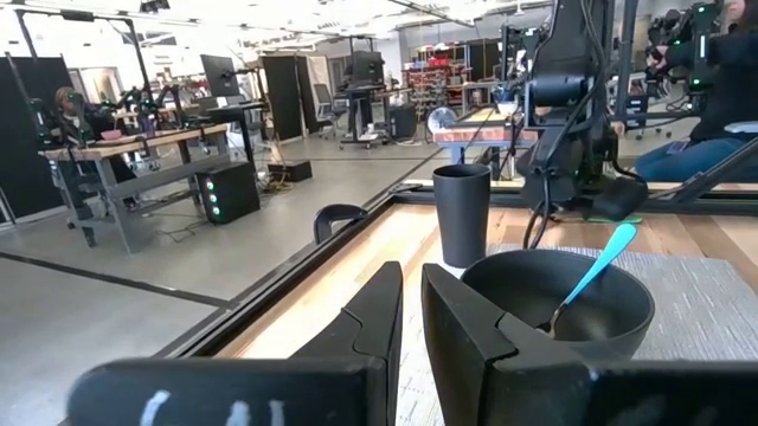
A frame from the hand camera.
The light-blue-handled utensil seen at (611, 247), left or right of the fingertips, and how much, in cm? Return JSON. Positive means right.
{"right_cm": 19.7}
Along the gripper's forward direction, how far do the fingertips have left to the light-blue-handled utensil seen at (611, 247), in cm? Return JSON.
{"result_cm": 21.8}
